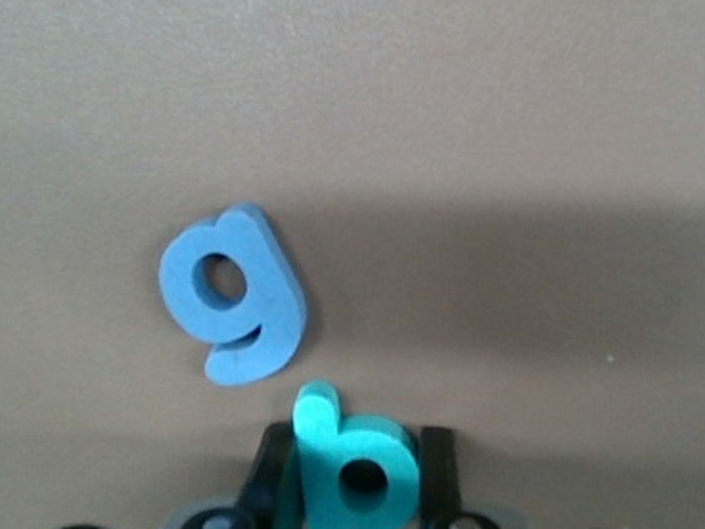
Operator: Which is farther away in this picture, the spot at pixel (460, 75) or the spot at pixel (303, 524)? Tell me briefly.
Robot: Farther: the spot at pixel (303, 524)
Operator: From this vantage point, how far off is the spot at pixel (575, 275) in mm? Tell me briefly.
Robot: About 151 mm from the camera.
Operator: Let me know the depth of the spot at pixel (263, 46). In mm, please. Tell me briefly.
Robot: The camera is 145 mm from the spot at pixel (263, 46).
Operator: How far does the spot at pixel (418, 123) lie from the point of view of this shot in mm? Tell me briefly.
Robot: 146 mm, roughly.
